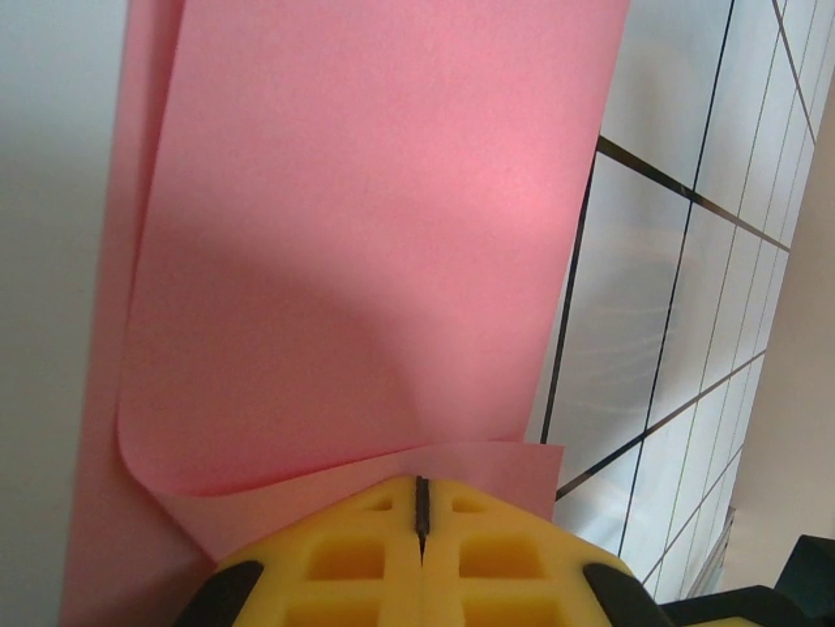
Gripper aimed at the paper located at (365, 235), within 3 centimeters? no
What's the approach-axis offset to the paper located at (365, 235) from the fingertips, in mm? about 5 millimeters
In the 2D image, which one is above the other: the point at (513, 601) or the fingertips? the fingertips
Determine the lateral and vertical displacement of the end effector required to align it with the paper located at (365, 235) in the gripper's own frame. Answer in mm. 9 millimeters left / 49 millimeters up
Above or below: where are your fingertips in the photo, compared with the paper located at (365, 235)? below
